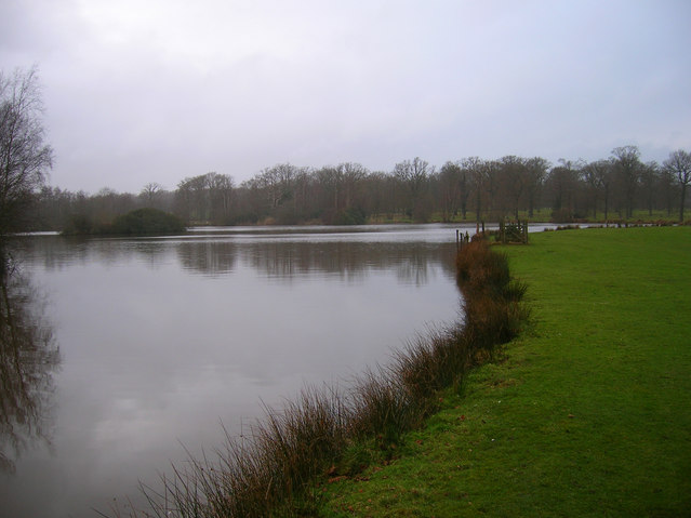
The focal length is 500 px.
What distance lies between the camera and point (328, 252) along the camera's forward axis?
32905 millimetres

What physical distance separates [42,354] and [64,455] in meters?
5.32

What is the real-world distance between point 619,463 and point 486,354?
12.7 ft

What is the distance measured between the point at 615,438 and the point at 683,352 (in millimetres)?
3219

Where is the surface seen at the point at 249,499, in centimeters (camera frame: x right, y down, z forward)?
(-76, 189, 391)

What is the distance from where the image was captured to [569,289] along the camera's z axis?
1286 centimetres

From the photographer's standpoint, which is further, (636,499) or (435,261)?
(435,261)

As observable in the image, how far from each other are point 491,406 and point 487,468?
1525 millimetres

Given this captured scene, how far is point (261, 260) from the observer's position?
29369mm

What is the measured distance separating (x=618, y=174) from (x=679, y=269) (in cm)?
6554

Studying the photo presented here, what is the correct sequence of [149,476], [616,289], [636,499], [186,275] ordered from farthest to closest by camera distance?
[186,275]
[616,289]
[149,476]
[636,499]

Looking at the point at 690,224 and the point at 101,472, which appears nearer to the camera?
the point at 101,472

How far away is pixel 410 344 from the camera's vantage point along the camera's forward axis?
10.1 m

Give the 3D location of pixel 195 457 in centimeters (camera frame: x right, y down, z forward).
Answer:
(-184, 243, 606)

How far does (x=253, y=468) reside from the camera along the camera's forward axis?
4.42 metres

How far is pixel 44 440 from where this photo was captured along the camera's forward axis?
22.1 feet

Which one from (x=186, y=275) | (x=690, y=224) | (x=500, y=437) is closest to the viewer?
(x=500, y=437)

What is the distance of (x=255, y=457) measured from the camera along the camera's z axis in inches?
193

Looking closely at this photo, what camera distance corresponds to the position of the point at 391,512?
368 cm

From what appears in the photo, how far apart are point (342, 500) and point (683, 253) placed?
70.3 feet

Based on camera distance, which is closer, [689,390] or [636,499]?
[636,499]

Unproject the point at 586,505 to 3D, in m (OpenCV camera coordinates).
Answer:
(1.71, 1.75, 3.52)

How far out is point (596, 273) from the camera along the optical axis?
15.5 metres
